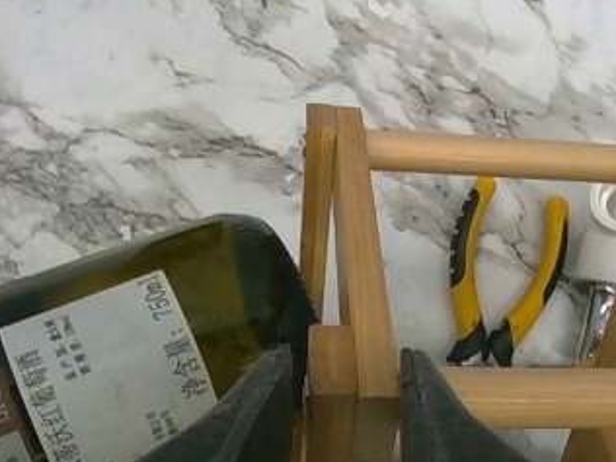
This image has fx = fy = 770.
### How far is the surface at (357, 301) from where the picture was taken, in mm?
around 165 millimeters

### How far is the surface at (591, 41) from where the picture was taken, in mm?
around 423 millimeters

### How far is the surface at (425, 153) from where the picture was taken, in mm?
around 233 millimeters

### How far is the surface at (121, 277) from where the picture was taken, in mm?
around 215 millimeters

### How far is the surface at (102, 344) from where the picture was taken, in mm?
around 213 millimeters

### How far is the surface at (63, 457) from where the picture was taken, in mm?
around 211 millimeters

